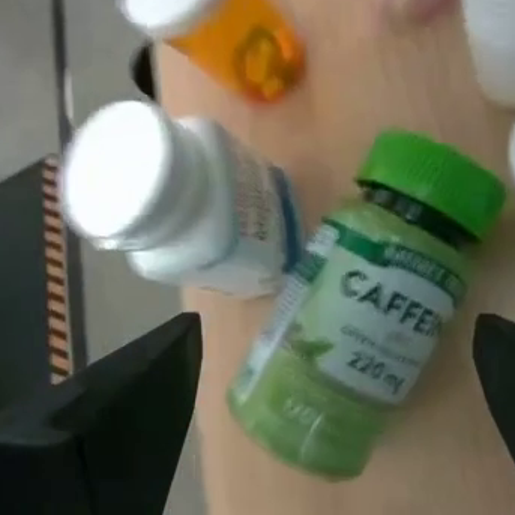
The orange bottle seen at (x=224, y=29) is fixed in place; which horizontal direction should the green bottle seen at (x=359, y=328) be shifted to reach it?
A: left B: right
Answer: A: left
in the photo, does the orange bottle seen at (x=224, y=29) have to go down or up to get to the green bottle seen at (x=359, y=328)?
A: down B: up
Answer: A: down
